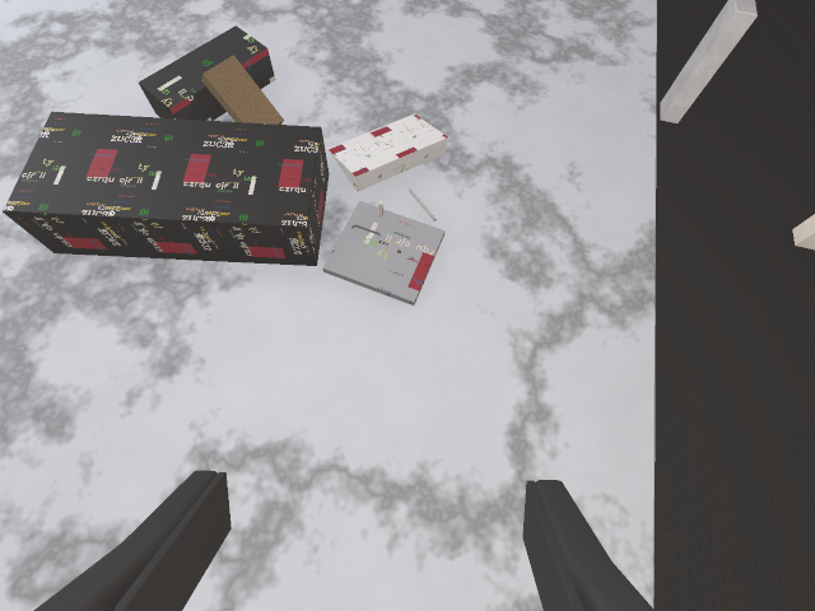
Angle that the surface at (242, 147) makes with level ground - 0 deg
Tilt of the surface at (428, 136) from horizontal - 19 deg
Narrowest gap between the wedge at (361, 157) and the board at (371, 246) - 0.7 inches
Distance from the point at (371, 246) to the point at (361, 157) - 4.4 inches
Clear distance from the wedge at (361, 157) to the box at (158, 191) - 0.6 inches
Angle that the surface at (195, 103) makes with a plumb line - 0 deg
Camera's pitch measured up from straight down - 25 deg
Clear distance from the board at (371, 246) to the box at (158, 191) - 0.3 inches
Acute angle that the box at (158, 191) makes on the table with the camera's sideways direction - 2 deg
